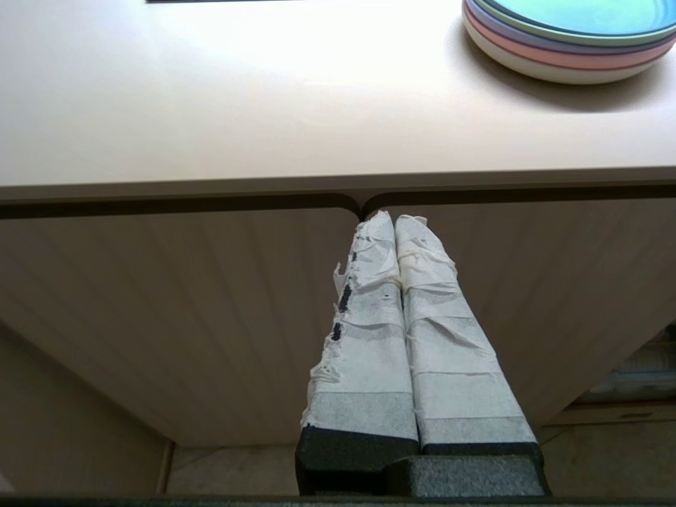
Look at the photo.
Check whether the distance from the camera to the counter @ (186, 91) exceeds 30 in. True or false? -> false
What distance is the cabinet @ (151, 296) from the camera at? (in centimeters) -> 49.0 cm
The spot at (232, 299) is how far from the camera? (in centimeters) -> 49.8 cm
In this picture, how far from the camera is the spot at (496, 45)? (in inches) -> 15.6 in
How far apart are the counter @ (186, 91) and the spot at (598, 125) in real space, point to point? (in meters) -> 0.360 m
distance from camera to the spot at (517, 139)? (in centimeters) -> 36.8 cm
